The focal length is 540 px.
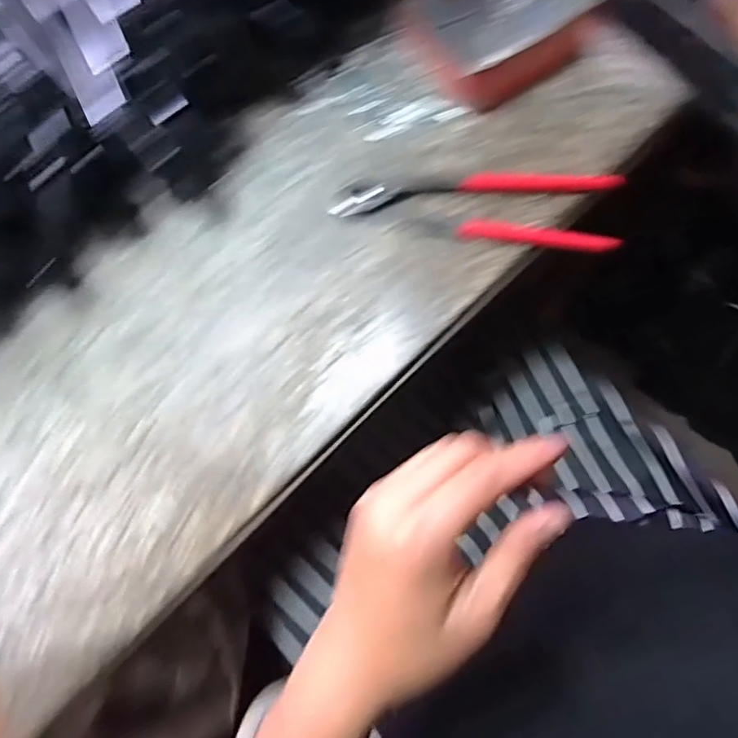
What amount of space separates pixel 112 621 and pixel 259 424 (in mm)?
154

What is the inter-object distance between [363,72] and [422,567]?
0.365 meters

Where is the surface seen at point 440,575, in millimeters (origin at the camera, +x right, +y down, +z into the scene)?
(29, 80, 215)

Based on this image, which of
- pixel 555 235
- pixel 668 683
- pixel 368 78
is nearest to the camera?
pixel 668 683

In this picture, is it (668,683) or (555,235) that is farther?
(555,235)

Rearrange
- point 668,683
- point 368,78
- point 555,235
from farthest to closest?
1. point 368,78
2. point 555,235
3. point 668,683

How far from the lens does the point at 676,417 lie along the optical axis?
3.410ft

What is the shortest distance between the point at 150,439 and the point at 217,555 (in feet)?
0.302

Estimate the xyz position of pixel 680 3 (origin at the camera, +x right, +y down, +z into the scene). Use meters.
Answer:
(0.233, -0.274, 0.353)

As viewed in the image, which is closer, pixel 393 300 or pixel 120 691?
pixel 393 300

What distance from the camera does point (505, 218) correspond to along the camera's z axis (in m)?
0.384

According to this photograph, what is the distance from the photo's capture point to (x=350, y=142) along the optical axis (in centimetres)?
39.9

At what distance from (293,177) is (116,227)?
0.458ft

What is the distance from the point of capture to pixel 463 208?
0.380 metres

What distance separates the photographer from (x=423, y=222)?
1.251ft

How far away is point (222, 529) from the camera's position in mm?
387

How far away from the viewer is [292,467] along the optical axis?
38.6cm

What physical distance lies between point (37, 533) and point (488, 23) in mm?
487

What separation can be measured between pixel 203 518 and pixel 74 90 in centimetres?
29.1

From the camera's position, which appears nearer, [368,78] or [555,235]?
[555,235]

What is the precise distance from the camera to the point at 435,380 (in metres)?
0.572

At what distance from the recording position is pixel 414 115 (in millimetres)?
393

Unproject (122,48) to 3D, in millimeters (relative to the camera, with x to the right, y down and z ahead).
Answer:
(-165, -219, 368)
